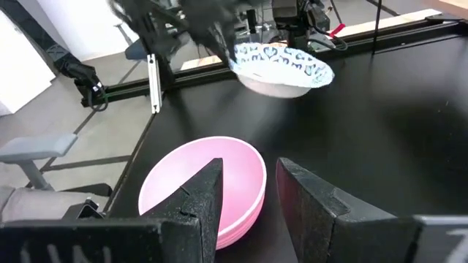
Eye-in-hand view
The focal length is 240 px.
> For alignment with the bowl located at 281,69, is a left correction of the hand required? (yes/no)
no
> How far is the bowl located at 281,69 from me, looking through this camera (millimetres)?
Measured from the camera, the bowl located at 281,69 is 441 mm away.
